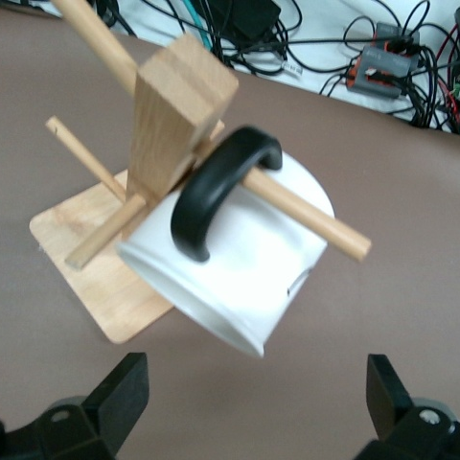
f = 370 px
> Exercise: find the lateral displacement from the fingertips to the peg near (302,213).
Right by 1.9 cm.
